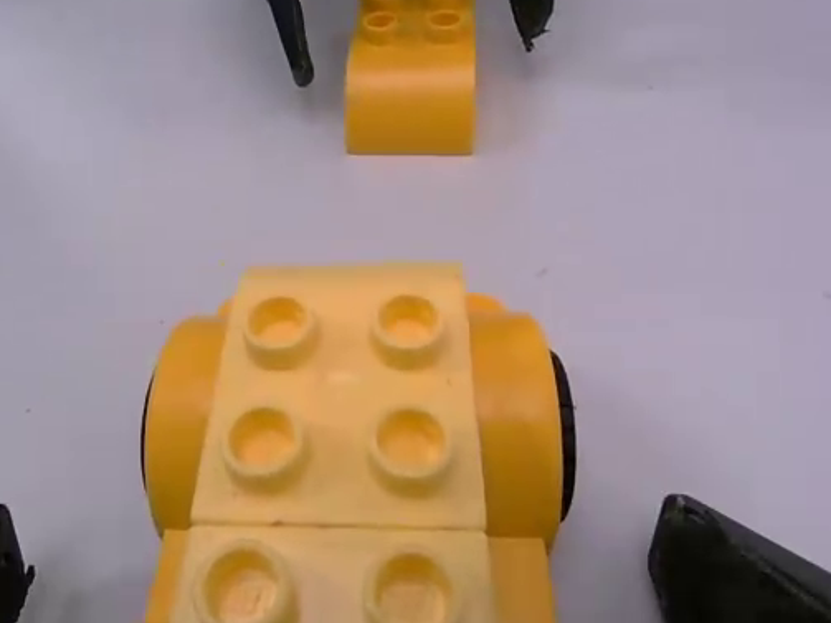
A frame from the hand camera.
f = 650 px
Query: In which direction and by how much should the end effector translate sideways to align with the yellow block at pixel [413, 53]? Roughly is fine. Reply in plain English.
Result: For the yellow block at pixel [413, 53]: 19 millimeters right.
Query: What is the remaining forward travel for the fingers to reach the yellow block at pixel [413, 53]? Roughly is fine. Reply in plain English.
Result: Close to 99 millimeters.
